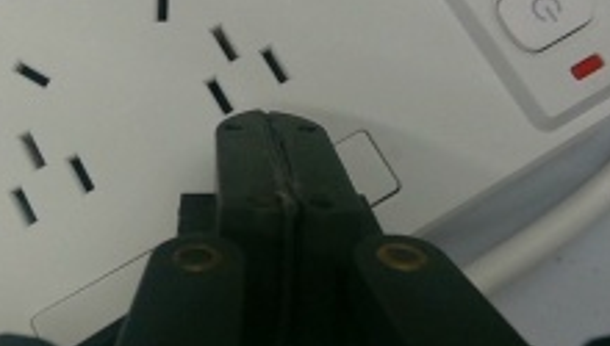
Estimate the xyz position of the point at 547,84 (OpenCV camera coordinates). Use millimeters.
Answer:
(46, -18, 124)

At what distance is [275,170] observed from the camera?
0.085m

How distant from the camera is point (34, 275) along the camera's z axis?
0.360 feet

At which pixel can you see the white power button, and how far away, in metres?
(544,20), 0.125 metres

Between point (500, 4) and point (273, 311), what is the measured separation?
0.265 feet

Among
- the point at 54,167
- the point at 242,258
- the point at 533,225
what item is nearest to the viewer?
the point at 242,258

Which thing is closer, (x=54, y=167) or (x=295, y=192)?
(x=295, y=192)

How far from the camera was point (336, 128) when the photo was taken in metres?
0.120

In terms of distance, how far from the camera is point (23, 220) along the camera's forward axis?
0.364 feet

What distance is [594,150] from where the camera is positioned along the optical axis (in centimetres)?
15.2

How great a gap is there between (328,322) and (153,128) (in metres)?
0.057

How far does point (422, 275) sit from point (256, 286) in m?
0.021

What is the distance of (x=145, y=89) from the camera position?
0.117 m

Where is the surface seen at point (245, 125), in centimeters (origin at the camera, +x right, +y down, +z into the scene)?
(-1.0, -0.7, 9.5)

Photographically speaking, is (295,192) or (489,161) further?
(489,161)

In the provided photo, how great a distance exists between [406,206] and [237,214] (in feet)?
0.167

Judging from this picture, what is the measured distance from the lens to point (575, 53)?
126mm

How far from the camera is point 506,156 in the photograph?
123 mm
